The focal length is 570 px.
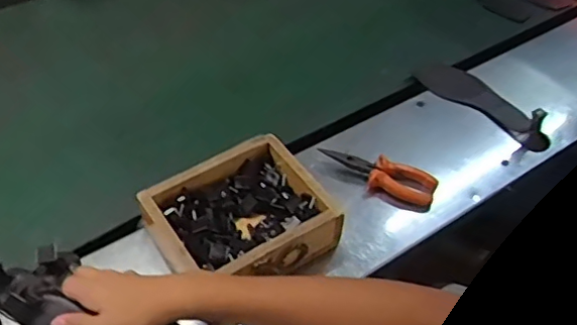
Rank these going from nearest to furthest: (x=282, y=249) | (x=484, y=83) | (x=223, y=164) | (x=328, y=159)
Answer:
(x=282, y=249)
(x=223, y=164)
(x=328, y=159)
(x=484, y=83)

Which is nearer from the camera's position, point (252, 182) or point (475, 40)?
point (252, 182)

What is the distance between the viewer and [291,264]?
24.66 inches

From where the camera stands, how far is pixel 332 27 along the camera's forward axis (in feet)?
3.675

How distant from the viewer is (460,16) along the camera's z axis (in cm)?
109.5

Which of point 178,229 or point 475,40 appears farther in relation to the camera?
point 475,40

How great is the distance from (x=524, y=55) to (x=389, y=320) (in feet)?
2.178

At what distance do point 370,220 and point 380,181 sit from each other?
5.3cm

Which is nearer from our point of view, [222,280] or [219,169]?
[222,280]

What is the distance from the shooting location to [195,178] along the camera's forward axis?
2.157ft

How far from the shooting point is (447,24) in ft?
3.562

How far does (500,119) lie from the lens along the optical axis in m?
0.842

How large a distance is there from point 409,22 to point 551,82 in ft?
0.909

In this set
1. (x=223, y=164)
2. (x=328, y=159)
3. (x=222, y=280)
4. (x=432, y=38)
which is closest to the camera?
(x=222, y=280)

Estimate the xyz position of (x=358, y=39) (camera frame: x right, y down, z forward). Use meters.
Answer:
(0.136, -0.238, 1.107)

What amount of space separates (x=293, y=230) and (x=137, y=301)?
175mm

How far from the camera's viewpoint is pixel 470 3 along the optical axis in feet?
3.674

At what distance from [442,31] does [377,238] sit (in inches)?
21.82

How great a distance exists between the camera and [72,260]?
25.03 inches

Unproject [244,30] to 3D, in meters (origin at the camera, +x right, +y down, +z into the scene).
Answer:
(-0.090, -0.269, 1.166)

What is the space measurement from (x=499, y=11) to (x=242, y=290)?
34.40 inches

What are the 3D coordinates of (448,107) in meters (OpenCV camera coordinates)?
(0.240, -0.083, 0.857)

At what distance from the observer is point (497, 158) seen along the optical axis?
85.5 centimetres
